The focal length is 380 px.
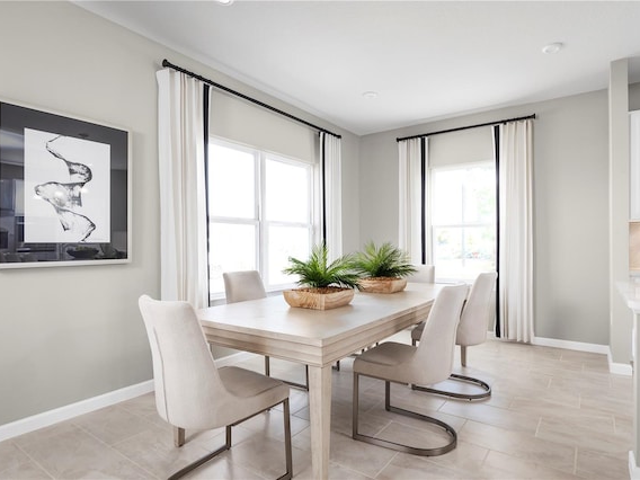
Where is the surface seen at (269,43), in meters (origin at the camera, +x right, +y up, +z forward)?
(-0.41, 1.61, 3.15)

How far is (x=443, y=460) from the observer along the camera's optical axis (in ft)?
6.67

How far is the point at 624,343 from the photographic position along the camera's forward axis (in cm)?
337

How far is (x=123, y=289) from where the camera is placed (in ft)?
9.55

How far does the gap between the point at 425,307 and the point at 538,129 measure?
3140mm

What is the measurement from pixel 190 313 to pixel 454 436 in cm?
170

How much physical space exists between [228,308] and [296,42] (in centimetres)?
219

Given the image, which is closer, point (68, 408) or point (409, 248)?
point (68, 408)

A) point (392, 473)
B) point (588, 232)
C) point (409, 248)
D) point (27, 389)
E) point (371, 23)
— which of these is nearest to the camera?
point (392, 473)

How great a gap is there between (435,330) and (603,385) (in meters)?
2.07

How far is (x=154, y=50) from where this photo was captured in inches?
122

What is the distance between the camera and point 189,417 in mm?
1627

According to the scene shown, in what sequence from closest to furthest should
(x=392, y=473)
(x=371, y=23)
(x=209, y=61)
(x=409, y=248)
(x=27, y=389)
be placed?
(x=392, y=473)
(x=27, y=389)
(x=371, y=23)
(x=209, y=61)
(x=409, y=248)

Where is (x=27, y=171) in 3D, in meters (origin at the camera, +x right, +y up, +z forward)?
(-1.79, 0.42, 2.40)

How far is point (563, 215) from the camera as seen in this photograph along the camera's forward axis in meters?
4.23

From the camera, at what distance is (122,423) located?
8.25 ft

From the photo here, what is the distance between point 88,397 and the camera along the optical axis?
8.85 ft

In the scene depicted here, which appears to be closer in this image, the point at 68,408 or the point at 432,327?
the point at 432,327

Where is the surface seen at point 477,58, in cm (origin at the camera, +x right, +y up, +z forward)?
(139, 161, 337)

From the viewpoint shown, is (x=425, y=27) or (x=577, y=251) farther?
(x=577, y=251)

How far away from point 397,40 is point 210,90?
1.68m

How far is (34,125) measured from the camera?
243cm

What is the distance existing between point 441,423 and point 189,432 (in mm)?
1560
